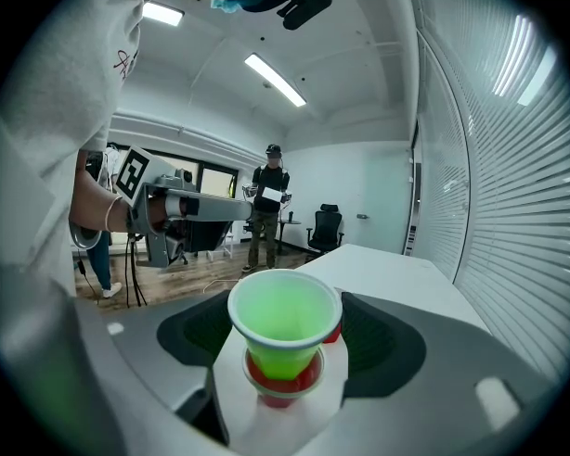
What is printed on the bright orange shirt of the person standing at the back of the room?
The person standing at the back is wearing a dark top, not a bright orange shirt.

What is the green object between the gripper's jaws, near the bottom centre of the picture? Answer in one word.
Cup

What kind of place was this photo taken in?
An indoor office-like room

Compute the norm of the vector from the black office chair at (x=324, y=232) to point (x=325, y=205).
around 1.9 ft

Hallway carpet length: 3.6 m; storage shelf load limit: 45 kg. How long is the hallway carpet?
The hallway carpet is 3.6 m long.

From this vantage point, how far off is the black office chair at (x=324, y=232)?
around 8.9 ft

